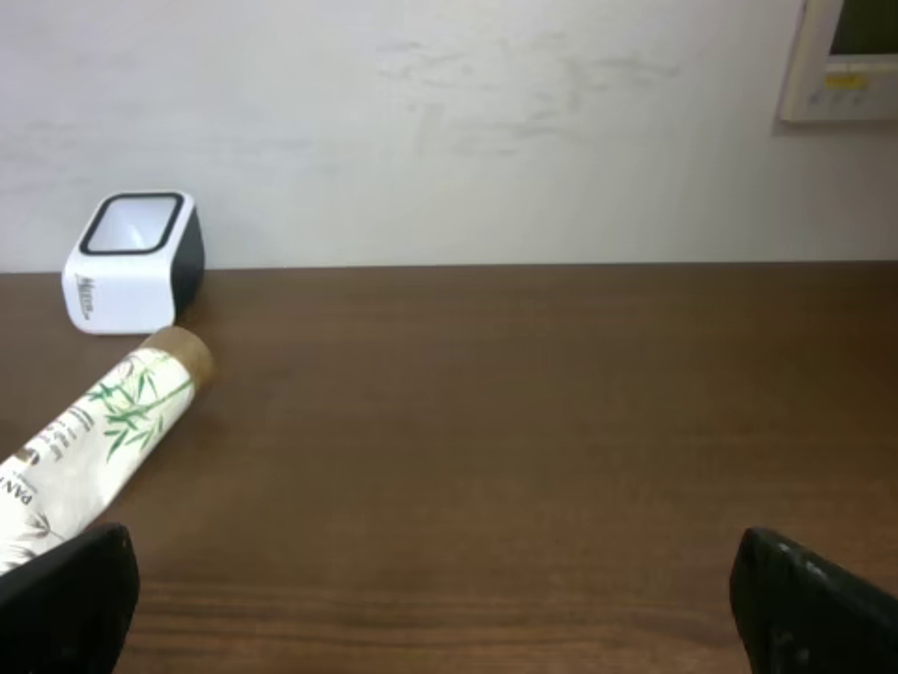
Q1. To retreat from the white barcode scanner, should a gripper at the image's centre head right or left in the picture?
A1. right

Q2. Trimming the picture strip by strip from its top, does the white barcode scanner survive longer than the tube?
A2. no

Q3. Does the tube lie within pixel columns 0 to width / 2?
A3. yes

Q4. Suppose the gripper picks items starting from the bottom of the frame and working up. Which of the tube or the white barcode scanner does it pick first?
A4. the tube

